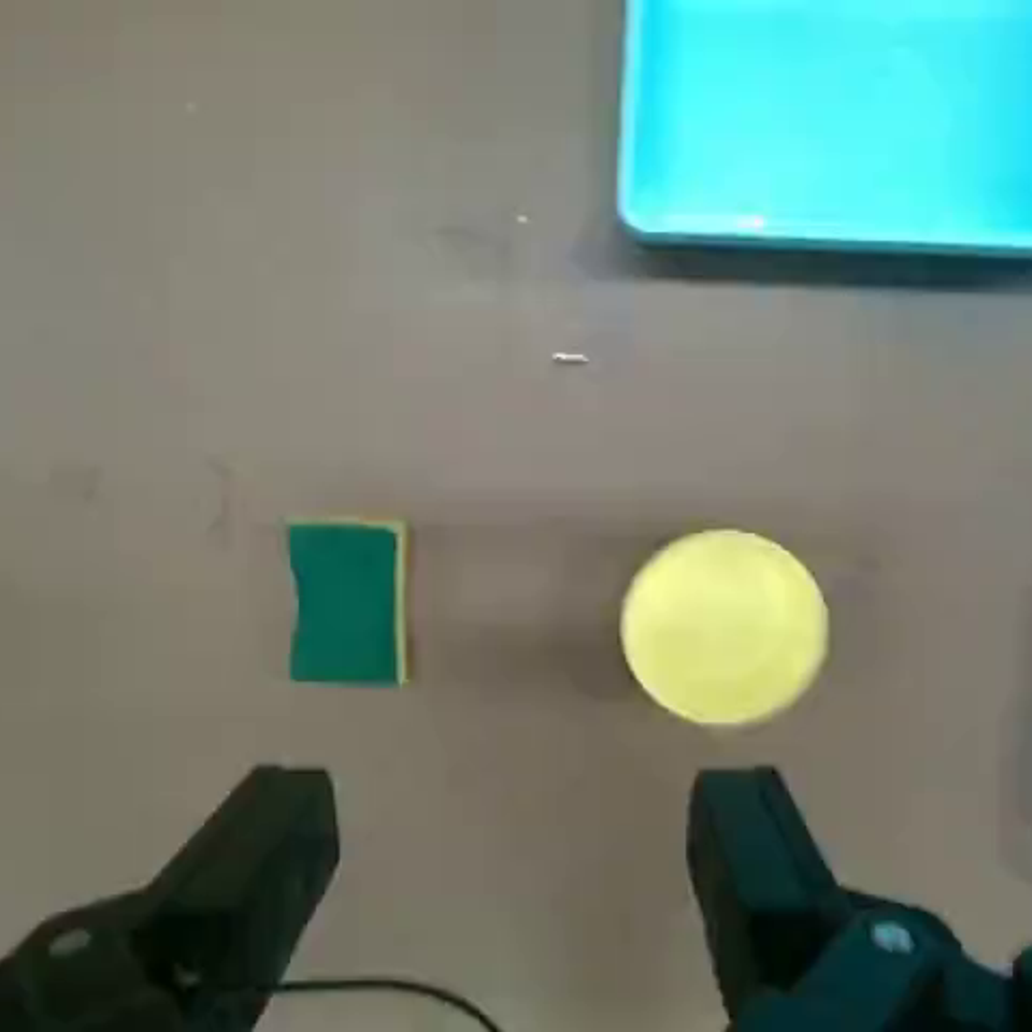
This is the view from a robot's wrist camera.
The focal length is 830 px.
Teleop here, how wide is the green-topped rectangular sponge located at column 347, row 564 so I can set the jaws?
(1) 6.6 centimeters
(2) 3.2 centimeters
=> 1
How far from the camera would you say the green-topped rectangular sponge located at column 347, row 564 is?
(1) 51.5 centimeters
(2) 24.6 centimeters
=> 1
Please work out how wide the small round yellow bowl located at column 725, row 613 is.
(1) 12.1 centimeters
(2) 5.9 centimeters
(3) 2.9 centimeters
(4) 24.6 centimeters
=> 1
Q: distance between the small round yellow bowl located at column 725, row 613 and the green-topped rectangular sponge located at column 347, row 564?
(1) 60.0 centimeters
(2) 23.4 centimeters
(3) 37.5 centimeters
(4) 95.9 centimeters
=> 2
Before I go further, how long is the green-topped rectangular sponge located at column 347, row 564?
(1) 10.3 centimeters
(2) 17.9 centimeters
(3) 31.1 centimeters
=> 1
